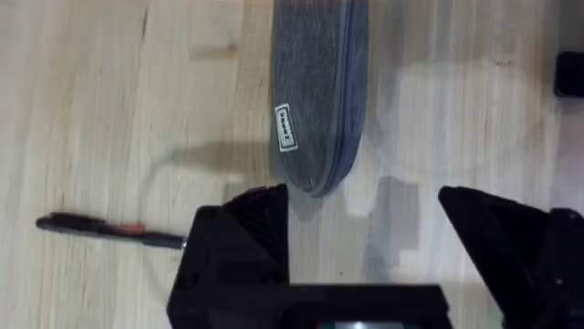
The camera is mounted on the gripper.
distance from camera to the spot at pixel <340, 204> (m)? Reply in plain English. The spot at pixel <340, 204> is at a depth of 0.317 m.
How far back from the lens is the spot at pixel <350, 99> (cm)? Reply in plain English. The estimated depth of the spot at pixel <350, 99> from the camera is 23.2 cm.
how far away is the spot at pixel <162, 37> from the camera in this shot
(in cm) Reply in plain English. The spot at pixel <162, 37> sits 31.4 cm from the camera.
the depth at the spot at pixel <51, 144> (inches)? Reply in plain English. From where the picture was taken, the spot at pixel <51, 144> is about 11.9 in away.
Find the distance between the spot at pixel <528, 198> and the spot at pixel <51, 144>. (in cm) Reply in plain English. The spot at pixel <51, 144> lies at a distance from the spot at pixel <528, 198> of about 45.8 cm.
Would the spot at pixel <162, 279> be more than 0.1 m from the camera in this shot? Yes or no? yes
